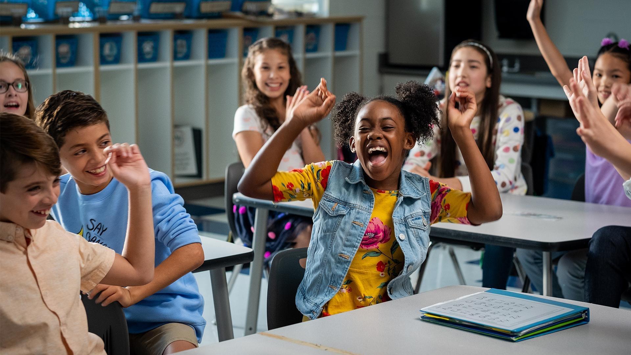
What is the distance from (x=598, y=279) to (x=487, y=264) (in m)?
0.66

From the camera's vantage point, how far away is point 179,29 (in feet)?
17.9

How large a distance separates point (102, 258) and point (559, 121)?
5193 mm

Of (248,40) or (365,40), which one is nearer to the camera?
(248,40)

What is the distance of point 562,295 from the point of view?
2.72m

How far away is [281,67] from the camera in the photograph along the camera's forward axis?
130 inches

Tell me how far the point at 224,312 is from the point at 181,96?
384cm

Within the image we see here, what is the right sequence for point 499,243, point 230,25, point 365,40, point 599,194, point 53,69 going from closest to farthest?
point 499,243 < point 599,194 < point 53,69 < point 230,25 < point 365,40

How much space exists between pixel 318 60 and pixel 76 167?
5091 mm

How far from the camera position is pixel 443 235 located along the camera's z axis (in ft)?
7.68

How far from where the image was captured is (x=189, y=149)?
5.82 m

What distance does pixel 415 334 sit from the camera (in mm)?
1327

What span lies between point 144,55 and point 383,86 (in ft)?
8.54

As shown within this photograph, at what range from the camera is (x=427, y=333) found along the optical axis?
52.5 inches

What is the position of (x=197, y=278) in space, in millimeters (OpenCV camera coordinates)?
(-586, 500, 3871)

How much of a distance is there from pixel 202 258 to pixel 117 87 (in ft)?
12.8

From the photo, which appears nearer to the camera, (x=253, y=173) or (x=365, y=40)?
(x=253, y=173)

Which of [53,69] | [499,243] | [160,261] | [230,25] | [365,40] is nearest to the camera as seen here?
[160,261]

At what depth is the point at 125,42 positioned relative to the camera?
207 inches

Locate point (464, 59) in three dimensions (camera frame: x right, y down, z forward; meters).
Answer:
(0.60, -0.47, 3.14)

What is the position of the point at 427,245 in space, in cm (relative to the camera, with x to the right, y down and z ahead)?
(26, 16, 182)

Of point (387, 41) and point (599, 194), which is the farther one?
point (387, 41)

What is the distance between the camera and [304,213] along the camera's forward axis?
262 centimetres
